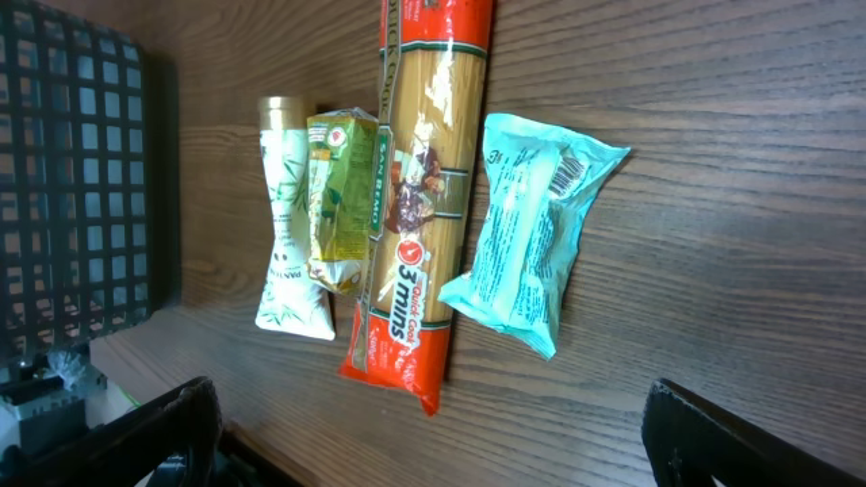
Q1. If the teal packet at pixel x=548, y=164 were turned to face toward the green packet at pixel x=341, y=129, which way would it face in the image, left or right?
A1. left

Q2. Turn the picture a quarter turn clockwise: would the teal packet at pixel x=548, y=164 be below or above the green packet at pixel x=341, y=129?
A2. below

